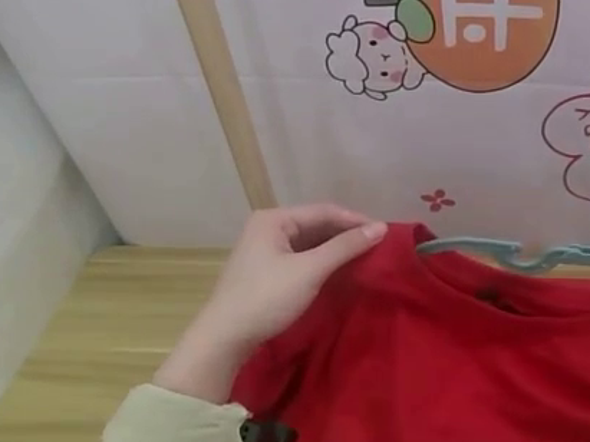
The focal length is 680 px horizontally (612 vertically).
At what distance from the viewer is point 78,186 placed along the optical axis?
80.8 cm

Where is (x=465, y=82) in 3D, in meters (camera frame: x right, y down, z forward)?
(0.150, -0.136, 0.594)

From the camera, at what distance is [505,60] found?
1.875 feet

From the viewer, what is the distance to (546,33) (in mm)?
545

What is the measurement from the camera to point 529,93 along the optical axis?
23.19 inches

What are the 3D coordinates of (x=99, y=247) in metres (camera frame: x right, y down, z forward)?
(-0.227, 0.037, 0.880)

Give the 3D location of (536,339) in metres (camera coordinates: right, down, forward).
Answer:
(0.162, 0.089, 0.438)

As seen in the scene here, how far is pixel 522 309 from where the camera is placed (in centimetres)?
44.6

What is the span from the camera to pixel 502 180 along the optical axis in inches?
26.07

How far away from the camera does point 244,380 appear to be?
0.55m

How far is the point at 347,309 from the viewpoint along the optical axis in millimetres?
480

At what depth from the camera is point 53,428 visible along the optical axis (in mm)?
666
